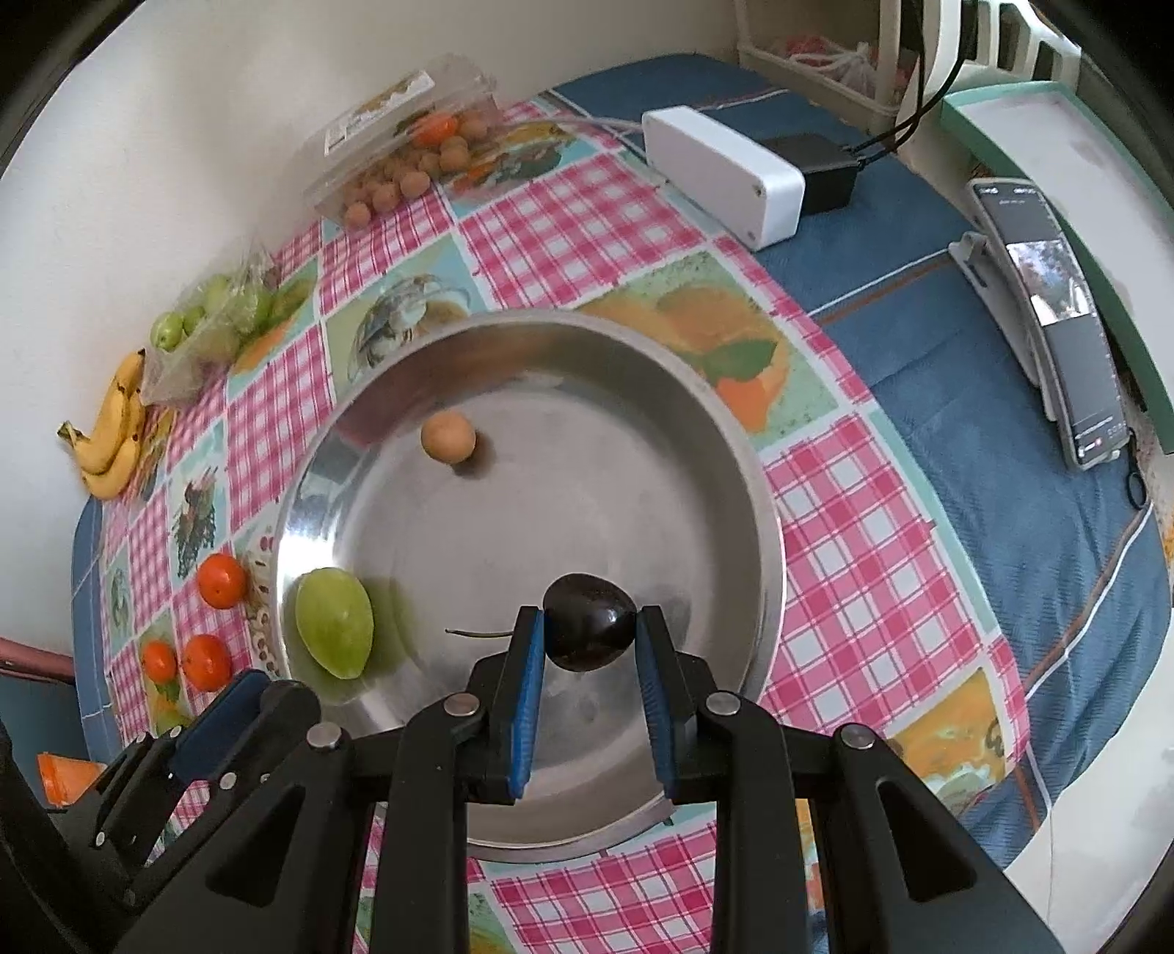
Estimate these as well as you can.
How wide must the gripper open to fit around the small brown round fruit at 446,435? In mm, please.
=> ~24mm
